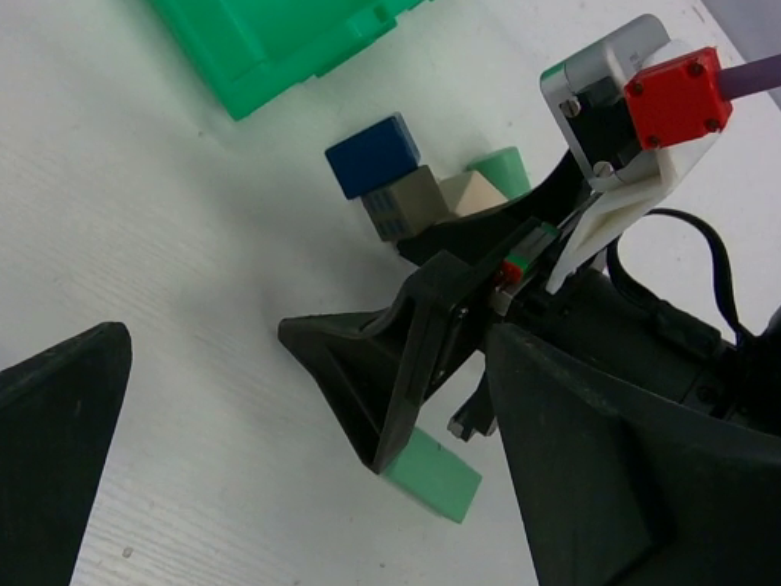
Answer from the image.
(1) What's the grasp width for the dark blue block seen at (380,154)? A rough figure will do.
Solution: Something like 1 in.
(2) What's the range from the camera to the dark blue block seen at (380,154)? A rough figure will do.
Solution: I'd say 12 in.
